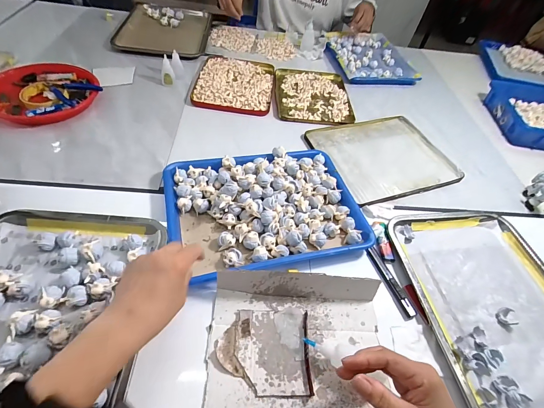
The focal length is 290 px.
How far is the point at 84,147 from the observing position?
0.563 metres

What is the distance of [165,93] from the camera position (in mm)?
696

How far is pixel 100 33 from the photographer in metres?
0.834

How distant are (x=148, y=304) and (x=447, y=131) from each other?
721mm

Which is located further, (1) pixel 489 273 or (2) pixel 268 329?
(1) pixel 489 273

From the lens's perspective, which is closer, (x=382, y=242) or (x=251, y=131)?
(x=382, y=242)

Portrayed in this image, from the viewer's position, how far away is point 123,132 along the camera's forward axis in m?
0.596

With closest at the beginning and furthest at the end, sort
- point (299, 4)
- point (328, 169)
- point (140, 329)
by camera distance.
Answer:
point (140, 329) → point (328, 169) → point (299, 4)

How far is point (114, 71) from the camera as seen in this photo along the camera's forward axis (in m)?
0.722

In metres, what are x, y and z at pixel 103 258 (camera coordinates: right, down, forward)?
(-0.244, 0.079, 0.421)

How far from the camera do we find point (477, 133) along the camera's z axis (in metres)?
0.664

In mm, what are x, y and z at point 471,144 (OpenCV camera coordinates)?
(440, -131, 642)

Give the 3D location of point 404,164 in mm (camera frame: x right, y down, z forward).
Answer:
(279, -83, 613)

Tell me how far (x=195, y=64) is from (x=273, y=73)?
0.711 ft

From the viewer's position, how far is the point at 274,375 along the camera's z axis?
0.358 m

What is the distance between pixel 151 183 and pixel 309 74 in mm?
542

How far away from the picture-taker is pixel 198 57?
81.5cm

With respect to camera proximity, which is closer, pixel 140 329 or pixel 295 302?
pixel 140 329

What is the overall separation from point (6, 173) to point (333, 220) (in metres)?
0.571

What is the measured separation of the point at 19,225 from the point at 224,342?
1.176ft

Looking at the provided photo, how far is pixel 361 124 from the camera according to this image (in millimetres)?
700

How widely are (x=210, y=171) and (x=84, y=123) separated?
0.994ft

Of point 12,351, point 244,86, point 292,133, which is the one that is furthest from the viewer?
point 244,86
